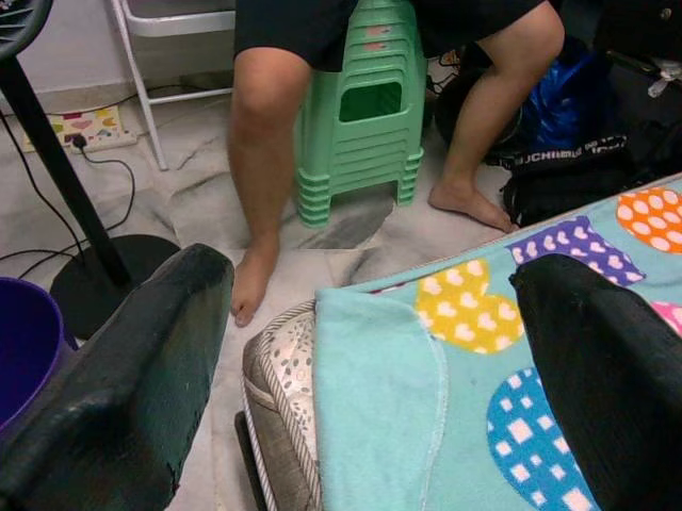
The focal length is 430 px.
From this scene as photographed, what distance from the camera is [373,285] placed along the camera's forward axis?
0.473 metres

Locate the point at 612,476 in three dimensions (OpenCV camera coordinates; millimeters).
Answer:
(43, 36, 70)

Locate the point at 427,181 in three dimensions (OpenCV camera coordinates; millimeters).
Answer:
(247, -200, 1254)

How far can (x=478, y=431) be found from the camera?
0.377 metres

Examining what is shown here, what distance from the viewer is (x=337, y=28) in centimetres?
71.2

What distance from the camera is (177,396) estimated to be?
0.233ft

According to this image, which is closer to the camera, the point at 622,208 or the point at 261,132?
the point at 622,208

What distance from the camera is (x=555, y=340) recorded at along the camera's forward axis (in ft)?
0.279

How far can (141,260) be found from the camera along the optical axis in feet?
3.351

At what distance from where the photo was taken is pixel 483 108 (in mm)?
922

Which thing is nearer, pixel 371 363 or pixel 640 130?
pixel 371 363

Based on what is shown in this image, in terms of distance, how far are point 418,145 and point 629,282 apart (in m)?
0.643

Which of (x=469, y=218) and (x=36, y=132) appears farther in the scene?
(x=469, y=218)

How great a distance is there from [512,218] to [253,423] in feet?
2.996

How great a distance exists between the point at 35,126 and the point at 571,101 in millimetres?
1233

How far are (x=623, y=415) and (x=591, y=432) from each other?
1.1 centimetres

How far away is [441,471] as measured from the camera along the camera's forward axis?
0.352 m

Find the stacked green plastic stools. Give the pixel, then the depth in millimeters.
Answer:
(363, 118), 972 millimeters
